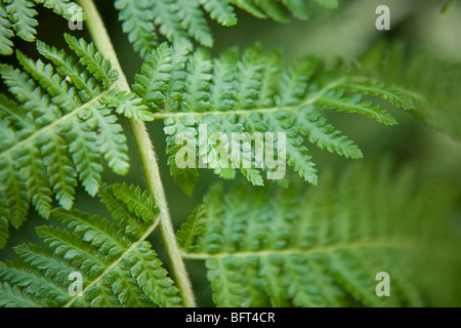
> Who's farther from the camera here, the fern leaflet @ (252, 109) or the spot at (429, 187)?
The spot at (429, 187)
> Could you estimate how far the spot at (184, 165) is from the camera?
5.9 inches
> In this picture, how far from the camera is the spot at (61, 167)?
5.6 inches
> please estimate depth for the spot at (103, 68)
5.9 inches
